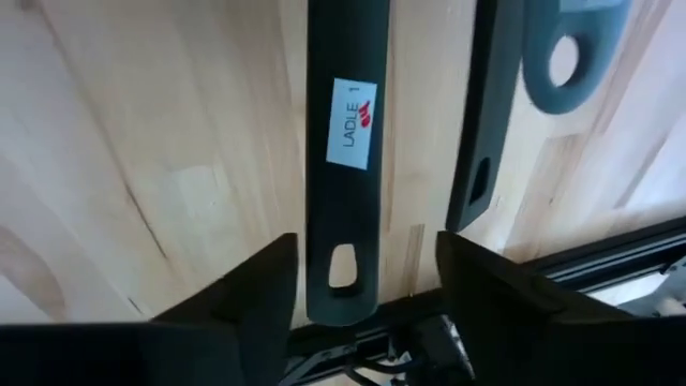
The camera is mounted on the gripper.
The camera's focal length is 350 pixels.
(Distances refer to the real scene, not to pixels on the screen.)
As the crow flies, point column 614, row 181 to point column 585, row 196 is 2.7 cm.
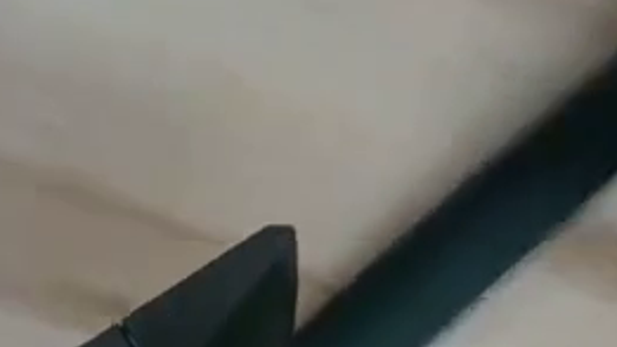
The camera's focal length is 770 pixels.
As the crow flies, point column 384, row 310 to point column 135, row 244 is 4.6 cm.
